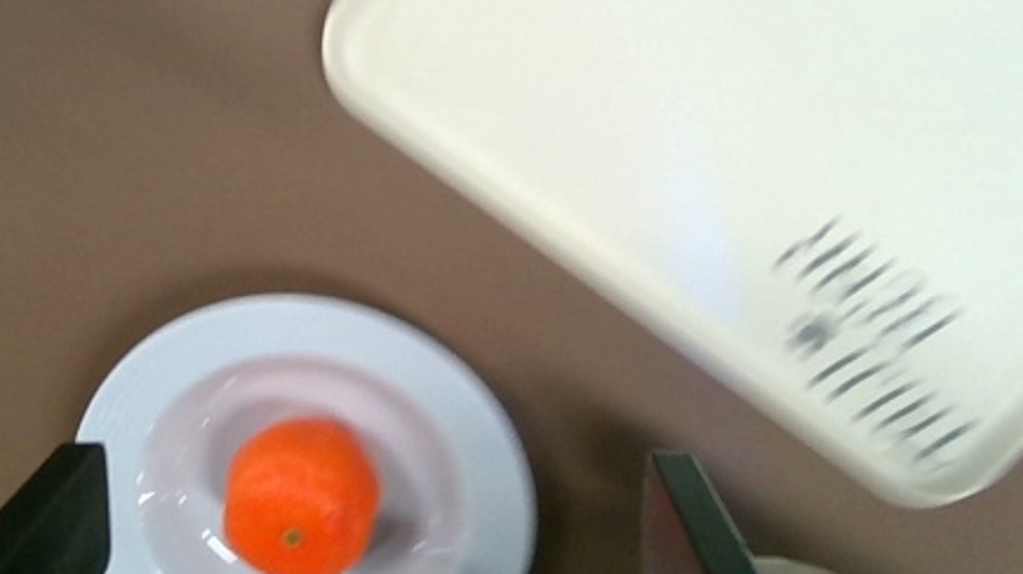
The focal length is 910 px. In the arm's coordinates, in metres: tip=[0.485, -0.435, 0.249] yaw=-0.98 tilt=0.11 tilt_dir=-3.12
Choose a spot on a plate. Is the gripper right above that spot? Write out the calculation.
Plate: pixel (476, 455)
Going straight down, the gripper lands at: (447, 187)
Error right in the picture ~ 0.012 m
Error up in the picture ~ -0.122 m
Picture right, in the arm's axes = (cos(yaw), sin(yaw)) = (cos(-0.98), sin(-0.98)) = (0.557, -0.830)
Picture up, in the arm's axes = (-sin(yaw), cos(yaw)) = (0.830, 0.557)
Move = error right * picture right + error up * picture up = 0.012 * (0.557, -0.830) + (-0.122) * (0.830, 0.557) = (-0.095, -0.078) m
Target = tip + move = (0.485, -0.435) + (-0.095, -0.078) = (0.390, -0.513) m
Distance to move = sqrt((-0.095)**2 + (-0.078)**2) = 0.123 m
Lined up (within 0.02 m)? 0.123 >= 0.02, so no
